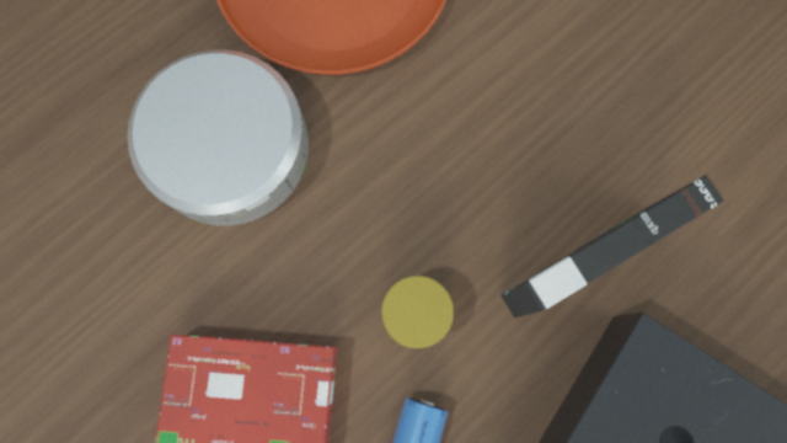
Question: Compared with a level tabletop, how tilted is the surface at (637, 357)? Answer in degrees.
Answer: 0

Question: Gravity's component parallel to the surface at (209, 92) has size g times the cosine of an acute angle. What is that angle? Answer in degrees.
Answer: 90

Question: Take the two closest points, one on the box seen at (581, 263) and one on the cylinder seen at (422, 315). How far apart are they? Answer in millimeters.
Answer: 29

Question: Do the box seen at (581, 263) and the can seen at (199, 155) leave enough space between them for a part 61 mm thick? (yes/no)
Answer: yes

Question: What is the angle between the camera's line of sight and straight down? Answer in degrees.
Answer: 11

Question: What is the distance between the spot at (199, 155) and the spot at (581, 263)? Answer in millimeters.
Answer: 182

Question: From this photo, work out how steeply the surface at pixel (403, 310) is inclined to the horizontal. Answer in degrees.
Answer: 0

